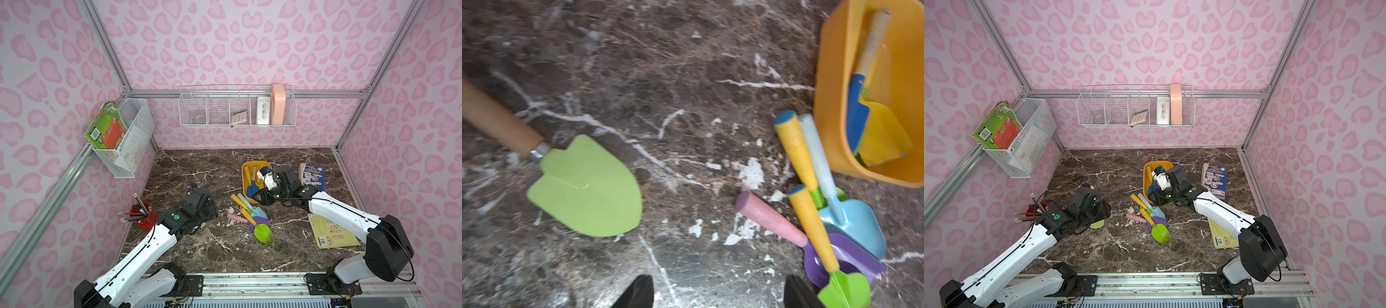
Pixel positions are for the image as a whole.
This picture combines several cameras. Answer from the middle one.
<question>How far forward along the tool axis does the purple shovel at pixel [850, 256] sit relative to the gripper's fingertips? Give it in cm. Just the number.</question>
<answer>13.9</answer>
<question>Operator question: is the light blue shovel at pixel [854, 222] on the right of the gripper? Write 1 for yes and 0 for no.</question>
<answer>1</answer>
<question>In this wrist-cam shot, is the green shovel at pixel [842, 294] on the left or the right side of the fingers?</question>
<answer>right</answer>
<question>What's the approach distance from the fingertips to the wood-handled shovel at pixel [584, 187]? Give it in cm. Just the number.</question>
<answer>11.7</answer>
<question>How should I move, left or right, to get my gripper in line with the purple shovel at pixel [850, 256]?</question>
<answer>right</answer>
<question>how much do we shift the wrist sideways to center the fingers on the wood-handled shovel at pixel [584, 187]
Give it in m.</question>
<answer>0.129 to the left</answer>
